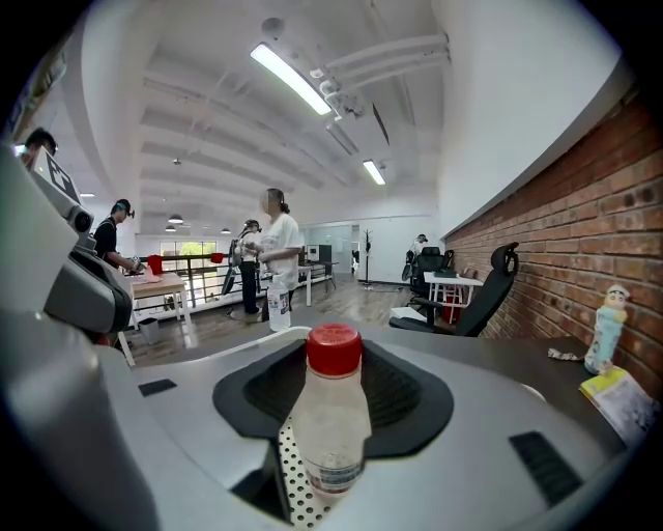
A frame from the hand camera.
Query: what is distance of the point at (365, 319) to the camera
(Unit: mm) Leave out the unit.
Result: 2310
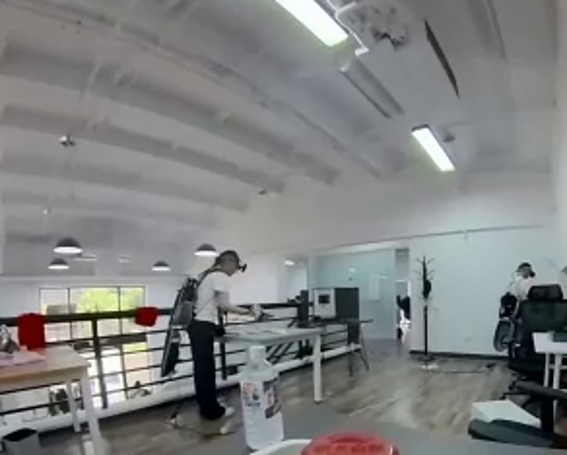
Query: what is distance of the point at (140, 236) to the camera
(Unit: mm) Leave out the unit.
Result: 6454
